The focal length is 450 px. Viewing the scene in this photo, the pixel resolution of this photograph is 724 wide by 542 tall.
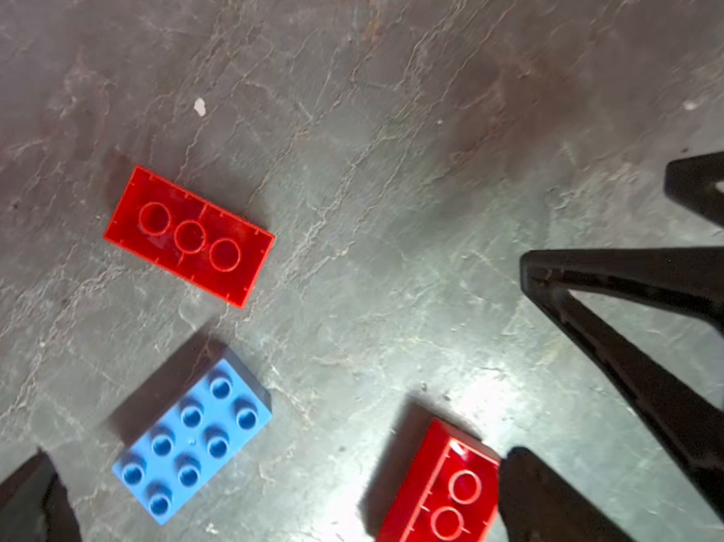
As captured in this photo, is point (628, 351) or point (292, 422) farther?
point (292, 422)

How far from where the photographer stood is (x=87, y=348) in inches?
7.44

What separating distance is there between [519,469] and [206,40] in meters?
0.189

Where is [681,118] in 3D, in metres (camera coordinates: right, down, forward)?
(0.149, -0.071, 0.240)

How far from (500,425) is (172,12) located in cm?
23.7

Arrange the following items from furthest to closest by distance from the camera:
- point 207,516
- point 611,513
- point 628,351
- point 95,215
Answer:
point 611,513 → point 207,516 → point 95,215 → point 628,351

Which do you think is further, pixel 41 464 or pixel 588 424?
pixel 588 424

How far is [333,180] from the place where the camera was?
0.206 m

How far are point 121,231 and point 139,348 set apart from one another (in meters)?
0.055

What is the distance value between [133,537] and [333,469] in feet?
0.315

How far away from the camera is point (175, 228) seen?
17.3 cm

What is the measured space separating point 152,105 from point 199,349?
0.352 feet

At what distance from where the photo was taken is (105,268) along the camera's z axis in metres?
0.187

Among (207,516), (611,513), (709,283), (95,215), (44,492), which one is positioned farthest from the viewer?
(611,513)

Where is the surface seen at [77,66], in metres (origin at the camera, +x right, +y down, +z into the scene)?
(-0.128, -0.086, 0.174)

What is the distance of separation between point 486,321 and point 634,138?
0.355 ft

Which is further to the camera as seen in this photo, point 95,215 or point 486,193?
point 486,193

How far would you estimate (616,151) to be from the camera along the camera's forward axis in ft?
0.769

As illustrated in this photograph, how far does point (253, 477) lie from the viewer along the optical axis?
0.212 meters

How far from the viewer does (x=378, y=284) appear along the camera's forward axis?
0.216 meters

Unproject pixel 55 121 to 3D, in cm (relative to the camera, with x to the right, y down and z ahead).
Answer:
(-13.8, -6.3, 17.5)

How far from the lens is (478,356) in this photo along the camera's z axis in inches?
9.06

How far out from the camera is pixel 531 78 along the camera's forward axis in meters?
0.222
